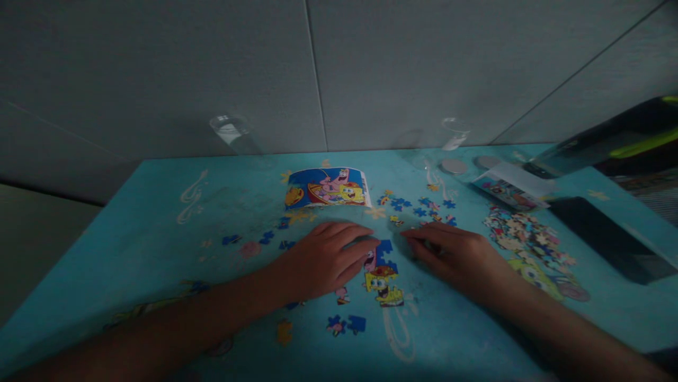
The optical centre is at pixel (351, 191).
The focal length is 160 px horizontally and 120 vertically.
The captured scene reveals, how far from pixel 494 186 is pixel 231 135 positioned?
454mm

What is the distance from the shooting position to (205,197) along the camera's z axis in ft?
0.95

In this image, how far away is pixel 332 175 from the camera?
297 mm

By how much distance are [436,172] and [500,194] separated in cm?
11.6

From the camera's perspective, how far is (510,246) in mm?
258

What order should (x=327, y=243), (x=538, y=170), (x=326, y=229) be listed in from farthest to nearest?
(x=538, y=170), (x=326, y=229), (x=327, y=243)

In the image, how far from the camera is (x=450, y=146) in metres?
0.27

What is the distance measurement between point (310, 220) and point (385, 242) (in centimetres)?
12.7

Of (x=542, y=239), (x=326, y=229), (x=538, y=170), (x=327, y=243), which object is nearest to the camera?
(x=327, y=243)

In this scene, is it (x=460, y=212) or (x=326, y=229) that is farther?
(x=460, y=212)

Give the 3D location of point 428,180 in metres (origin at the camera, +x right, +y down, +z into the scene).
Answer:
(0.154, -0.029, 0.331)

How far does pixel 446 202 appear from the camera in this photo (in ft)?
0.99

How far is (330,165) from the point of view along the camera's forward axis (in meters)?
0.34

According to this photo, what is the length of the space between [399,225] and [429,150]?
257mm

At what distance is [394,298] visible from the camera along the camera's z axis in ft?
0.69

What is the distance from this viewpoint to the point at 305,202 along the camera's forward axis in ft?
0.88

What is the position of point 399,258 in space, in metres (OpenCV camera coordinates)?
(0.069, 0.129, 0.240)

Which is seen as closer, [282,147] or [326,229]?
[326,229]

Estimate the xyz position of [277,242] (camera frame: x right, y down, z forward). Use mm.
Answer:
(-111, 100, 246)

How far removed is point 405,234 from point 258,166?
32.2cm

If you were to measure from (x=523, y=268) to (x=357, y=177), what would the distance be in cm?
31.3

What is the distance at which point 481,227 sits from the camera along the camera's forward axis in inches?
10.85

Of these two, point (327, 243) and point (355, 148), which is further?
point (355, 148)
